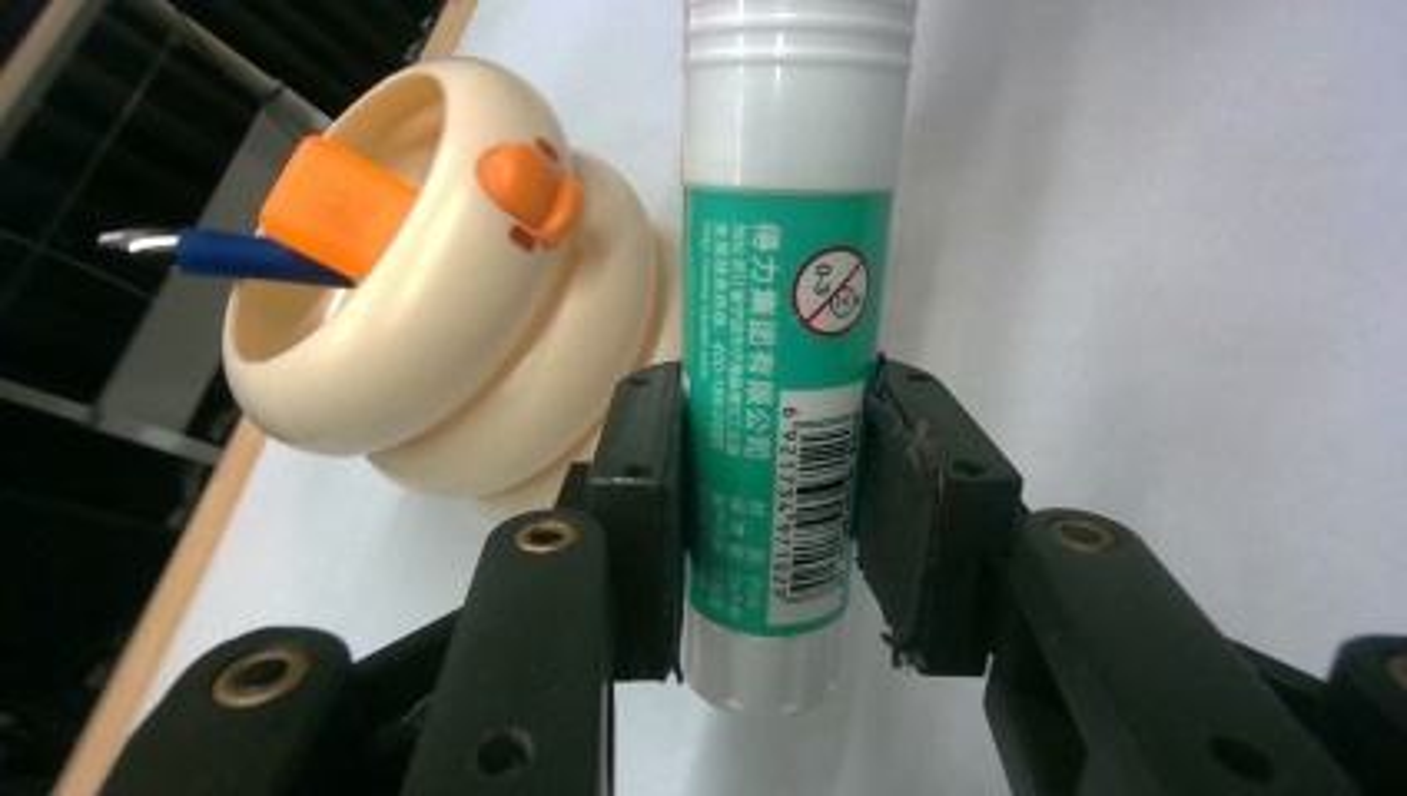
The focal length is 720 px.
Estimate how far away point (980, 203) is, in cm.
18.7
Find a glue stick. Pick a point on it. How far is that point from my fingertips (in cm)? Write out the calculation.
Where the fingertips would meet: at (764, 446), depth ≈ 11.4 cm
Glue stick: at (794, 61), depth ≈ 7.6 cm
Forward = object depth − fingertip depth = 7.6 − 11.4 = -3.8 cm
Right of the fingertips ≈ 0.0 cm
Down from the fingertips ≈ -4.3 cm
Distance = √(forward² + right² + down²) = √((-3.8)² + 0.0² + (-4.3)²) = 5.7 cm
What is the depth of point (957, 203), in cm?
19.1
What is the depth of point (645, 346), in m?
0.18
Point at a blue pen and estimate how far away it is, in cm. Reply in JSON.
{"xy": [214, 253], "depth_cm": 17.3}
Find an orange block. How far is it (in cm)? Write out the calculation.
Pixel: (333, 210)
Opposite edges: (307, 258), (365, 157)
Apparent span = √((365 − 307)² + (258 − 157)²) = 116 px
Real span ≈ 2.7 cm
Distance = focal length × real span / apparent span = 720 × 2.7 / 116 = 16.8 cm
